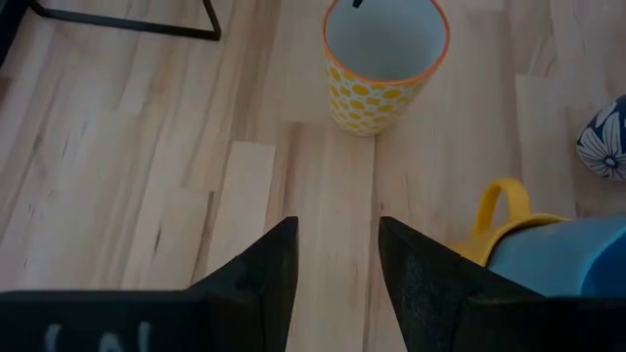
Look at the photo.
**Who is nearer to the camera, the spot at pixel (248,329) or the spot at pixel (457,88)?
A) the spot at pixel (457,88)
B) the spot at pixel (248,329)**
B

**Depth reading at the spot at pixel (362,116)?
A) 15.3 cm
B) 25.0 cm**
B

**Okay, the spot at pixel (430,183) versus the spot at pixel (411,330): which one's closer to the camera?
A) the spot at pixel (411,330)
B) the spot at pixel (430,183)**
A

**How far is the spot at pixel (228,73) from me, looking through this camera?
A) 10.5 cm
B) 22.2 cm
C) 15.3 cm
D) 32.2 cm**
D

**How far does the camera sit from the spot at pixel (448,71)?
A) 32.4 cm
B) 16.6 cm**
A

